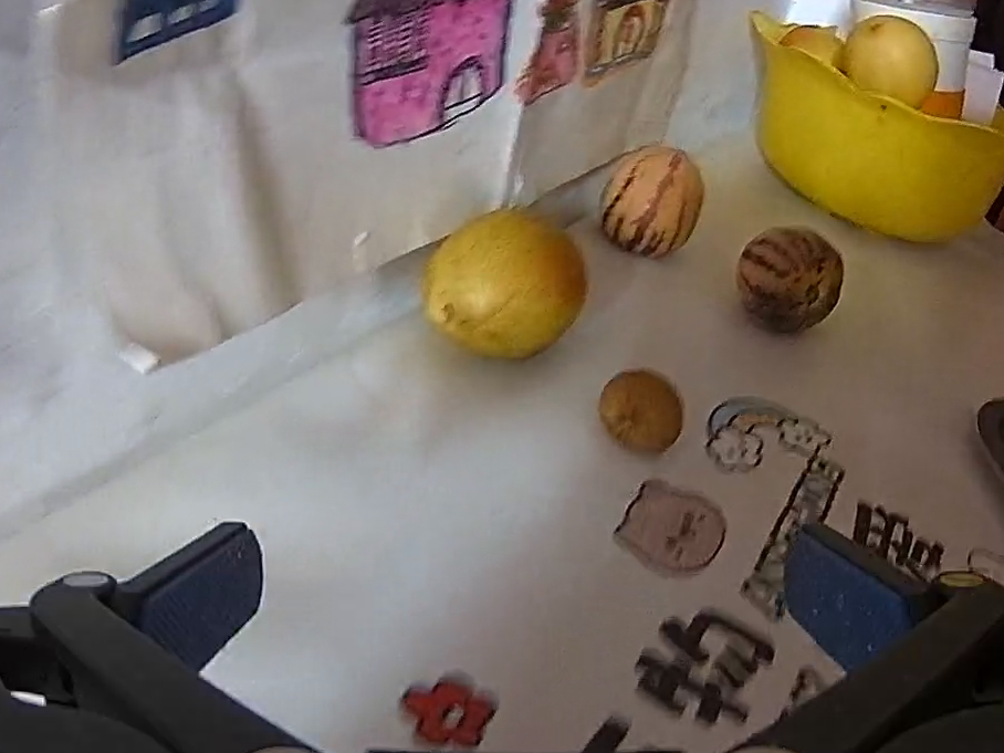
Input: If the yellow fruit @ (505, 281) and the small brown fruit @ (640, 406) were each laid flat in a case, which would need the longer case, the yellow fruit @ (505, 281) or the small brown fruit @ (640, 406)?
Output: The yellow fruit
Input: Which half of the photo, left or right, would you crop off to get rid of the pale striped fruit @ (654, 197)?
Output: Right
